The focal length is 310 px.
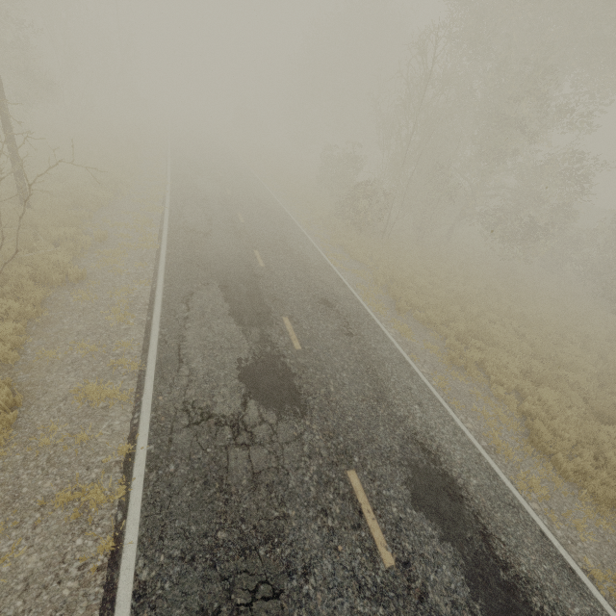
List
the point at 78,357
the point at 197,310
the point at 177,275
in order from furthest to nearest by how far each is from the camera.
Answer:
the point at 177,275, the point at 197,310, the point at 78,357

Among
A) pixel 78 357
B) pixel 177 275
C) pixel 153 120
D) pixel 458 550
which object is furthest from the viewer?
pixel 153 120

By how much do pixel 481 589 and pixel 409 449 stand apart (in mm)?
2344

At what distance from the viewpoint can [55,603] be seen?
12.3ft

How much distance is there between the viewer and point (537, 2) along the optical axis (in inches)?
578

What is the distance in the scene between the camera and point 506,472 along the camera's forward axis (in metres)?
7.14

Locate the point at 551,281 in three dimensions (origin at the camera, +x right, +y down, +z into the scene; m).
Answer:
(17.91, -1.94, 22.61)

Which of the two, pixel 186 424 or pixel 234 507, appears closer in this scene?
pixel 234 507

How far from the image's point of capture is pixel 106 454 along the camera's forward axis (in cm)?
529

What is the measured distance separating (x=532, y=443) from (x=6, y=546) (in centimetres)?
1066

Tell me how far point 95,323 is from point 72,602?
5730mm

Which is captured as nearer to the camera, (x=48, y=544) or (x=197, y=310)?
(x=48, y=544)

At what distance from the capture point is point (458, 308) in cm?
1428

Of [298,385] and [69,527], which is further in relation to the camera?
[298,385]

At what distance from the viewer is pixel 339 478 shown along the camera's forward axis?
18.7 ft

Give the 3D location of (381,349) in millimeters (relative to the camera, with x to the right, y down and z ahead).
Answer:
(2316, 1317, 9688)

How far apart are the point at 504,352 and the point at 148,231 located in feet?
49.3

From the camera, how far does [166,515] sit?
4633 millimetres

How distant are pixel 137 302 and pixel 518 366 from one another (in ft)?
42.6

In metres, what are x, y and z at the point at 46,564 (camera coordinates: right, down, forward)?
(-3.41, 3.34, 4.02)

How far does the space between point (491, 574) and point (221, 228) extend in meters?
14.5

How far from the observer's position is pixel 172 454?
540cm

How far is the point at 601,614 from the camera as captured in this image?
16.4 ft
